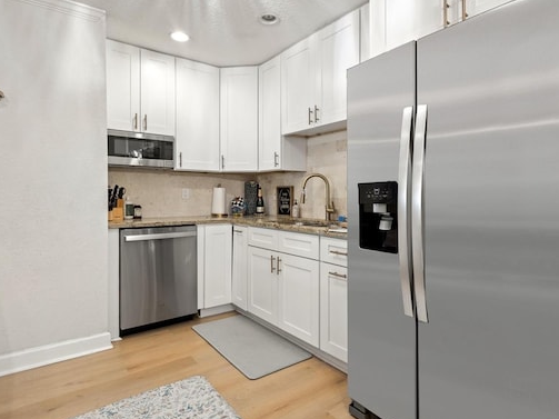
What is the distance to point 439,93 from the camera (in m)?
1.41

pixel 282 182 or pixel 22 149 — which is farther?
pixel 282 182

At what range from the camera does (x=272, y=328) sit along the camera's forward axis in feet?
9.96

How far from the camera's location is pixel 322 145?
11.2ft

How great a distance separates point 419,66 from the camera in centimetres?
149

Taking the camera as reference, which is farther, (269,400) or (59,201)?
(59,201)

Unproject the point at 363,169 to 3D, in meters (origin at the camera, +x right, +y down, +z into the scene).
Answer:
(0.41, -0.19, 1.75)

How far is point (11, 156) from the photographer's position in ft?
7.98

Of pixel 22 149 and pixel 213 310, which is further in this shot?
pixel 213 310

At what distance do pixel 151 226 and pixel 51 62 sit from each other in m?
1.35

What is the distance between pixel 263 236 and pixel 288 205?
854 millimetres

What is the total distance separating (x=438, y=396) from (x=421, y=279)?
47 centimetres

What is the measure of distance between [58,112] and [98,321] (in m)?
1.55

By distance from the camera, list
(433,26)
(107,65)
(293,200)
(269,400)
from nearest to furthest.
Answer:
1. (433,26)
2. (269,400)
3. (107,65)
4. (293,200)

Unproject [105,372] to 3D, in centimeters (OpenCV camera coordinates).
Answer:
(-114, 107, 241)

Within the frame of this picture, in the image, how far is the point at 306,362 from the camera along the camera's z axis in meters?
2.51

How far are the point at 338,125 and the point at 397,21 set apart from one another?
111 centimetres

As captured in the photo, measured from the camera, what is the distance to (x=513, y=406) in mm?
1212

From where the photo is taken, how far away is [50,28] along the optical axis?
2552 mm

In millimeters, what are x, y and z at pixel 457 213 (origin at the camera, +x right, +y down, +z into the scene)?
(669, 17, 1344)

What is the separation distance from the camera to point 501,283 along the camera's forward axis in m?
1.23

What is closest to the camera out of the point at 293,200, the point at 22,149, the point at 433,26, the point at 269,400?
the point at 433,26

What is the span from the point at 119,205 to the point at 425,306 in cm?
277
